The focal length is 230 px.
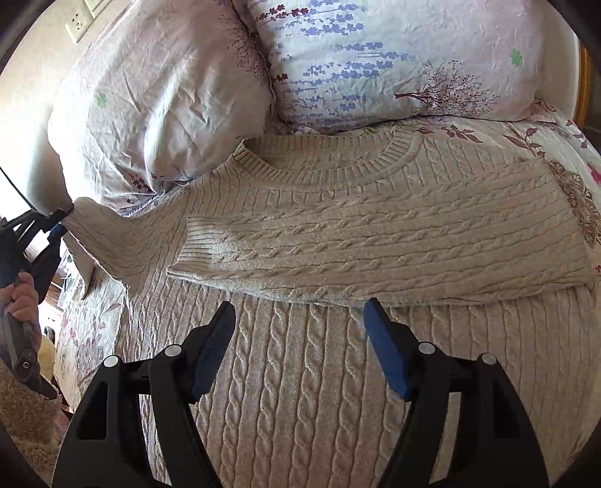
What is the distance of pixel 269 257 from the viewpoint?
19.5 centimetres

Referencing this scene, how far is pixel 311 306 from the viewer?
0.159 m

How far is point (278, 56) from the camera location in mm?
198

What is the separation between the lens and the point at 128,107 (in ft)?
0.641

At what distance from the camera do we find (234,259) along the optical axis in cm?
20.6

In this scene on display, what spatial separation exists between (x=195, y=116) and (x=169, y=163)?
85 millimetres

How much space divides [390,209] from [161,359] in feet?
0.605

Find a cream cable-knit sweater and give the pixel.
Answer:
(338, 240)

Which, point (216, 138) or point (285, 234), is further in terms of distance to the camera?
point (216, 138)

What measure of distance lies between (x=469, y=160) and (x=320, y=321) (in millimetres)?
206

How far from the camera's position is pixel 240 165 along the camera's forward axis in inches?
10.48

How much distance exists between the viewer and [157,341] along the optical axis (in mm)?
179

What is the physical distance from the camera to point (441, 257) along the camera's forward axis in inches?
5.52

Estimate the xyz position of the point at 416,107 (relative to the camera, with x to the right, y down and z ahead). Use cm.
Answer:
(14.0, -16.4, 21.7)

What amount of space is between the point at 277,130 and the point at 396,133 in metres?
0.151

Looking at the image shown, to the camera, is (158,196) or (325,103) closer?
(325,103)

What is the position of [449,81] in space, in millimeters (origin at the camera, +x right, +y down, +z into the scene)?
(163, -178, 165)

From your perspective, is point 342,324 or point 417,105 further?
point 417,105
